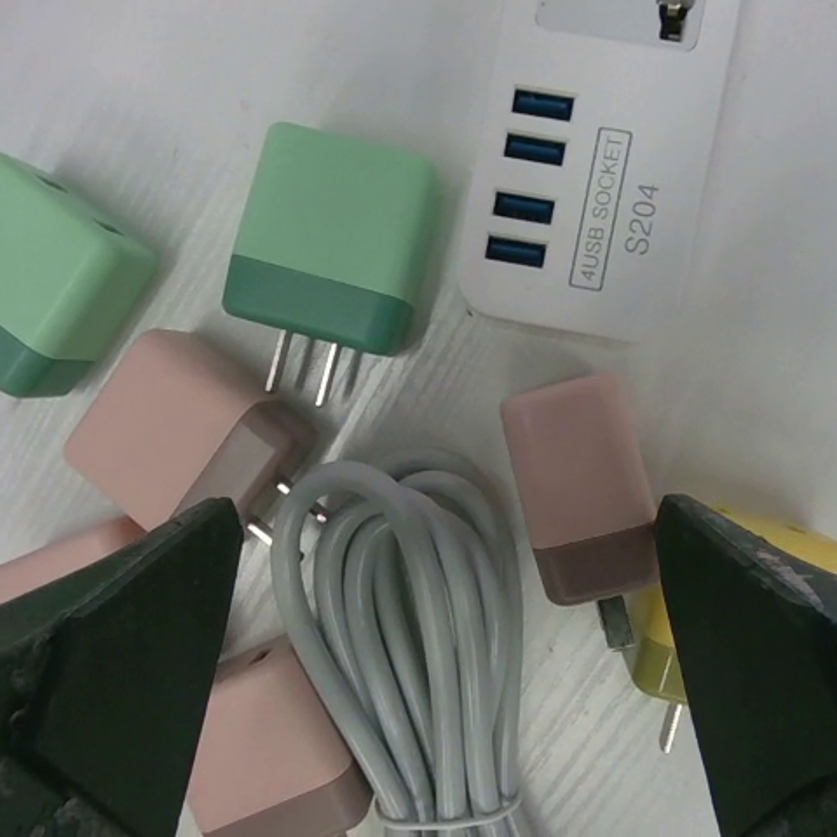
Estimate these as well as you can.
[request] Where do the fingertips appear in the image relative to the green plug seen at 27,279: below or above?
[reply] The fingertips appear below the green plug seen at 27,279 in the image.
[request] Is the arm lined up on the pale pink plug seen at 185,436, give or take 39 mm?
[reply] No.
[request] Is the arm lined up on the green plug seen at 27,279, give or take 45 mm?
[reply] No.
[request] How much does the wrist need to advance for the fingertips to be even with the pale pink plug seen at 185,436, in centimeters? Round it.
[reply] 3 cm forward.
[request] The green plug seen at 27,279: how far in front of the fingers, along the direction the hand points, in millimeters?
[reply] Looks like 55 mm.
